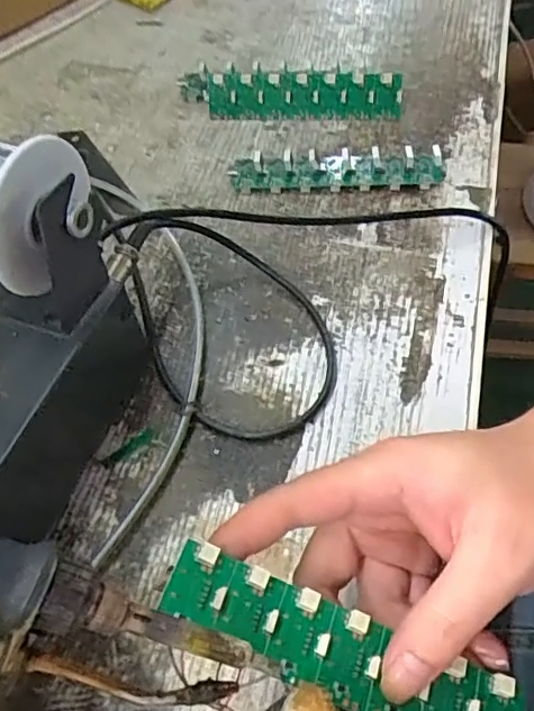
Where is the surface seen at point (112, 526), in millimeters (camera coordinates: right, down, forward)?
(-74, 83, 310)

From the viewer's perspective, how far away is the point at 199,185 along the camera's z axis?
0.429 m

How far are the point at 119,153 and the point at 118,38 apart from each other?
139 mm

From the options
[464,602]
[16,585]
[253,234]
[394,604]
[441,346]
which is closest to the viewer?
[16,585]

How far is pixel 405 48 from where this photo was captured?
488 millimetres

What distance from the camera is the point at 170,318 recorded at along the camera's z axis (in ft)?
1.227

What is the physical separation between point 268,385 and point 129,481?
0.087 meters

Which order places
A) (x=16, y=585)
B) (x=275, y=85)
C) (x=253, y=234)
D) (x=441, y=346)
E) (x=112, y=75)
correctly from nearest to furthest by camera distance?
(x=16, y=585)
(x=441, y=346)
(x=253, y=234)
(x=275, y=85)
(x=112, y=75)

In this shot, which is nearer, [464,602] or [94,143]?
[464,602]

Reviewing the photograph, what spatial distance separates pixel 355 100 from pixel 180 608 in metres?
0.361

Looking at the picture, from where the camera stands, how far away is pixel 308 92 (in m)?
0.444

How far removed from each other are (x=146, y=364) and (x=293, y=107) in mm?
223

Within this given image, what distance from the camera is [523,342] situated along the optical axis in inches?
40.28

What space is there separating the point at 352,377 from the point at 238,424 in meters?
0.067

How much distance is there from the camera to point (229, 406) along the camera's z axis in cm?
33.9

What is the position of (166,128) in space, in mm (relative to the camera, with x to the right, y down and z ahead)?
(-71, -162, 456)

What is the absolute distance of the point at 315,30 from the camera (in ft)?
1.653

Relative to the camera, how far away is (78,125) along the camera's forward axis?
0.462 meters

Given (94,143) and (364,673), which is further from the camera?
(94,143)

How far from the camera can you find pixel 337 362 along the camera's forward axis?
1.150 feet

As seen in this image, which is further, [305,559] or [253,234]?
[253,234]

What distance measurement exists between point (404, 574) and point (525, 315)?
91.2 centimetres

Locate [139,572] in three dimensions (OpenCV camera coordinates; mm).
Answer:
(-59, 101, 298)
